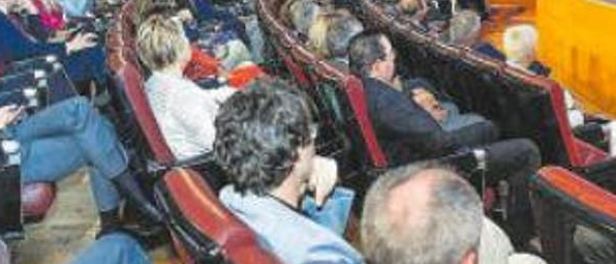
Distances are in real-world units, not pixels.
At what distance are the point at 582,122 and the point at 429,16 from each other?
17.2ft

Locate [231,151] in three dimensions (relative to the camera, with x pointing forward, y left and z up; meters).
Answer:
(2.28, 0.16, -0.04)

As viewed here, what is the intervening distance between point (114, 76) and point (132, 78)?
63mm

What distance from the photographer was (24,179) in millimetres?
3469

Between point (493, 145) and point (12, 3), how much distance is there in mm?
3549

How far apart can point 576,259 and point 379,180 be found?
1.73ft

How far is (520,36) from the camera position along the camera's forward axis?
4.34m

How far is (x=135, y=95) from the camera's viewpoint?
3139 mm

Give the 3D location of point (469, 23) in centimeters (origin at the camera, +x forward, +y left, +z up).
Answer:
(494, -72, 49)

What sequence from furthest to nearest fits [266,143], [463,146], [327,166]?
[463,146] → [327,166] → [266,143]

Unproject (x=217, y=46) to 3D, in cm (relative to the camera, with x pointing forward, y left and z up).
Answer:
(610, 50, 48)

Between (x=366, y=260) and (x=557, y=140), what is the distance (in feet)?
6.02

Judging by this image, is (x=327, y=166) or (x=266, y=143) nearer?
(x=266, y=143)

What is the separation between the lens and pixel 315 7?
5.97 metres

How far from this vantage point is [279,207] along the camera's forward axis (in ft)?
7.16

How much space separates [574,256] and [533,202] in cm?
24

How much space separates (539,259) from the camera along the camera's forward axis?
7.16 feet

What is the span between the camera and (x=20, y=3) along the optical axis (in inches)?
243

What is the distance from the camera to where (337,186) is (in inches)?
123

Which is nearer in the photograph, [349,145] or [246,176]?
[246,176]

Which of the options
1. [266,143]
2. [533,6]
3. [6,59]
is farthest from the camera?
[533,6]

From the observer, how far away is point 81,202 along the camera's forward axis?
14.1 ft

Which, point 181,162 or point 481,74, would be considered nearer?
point 181,162
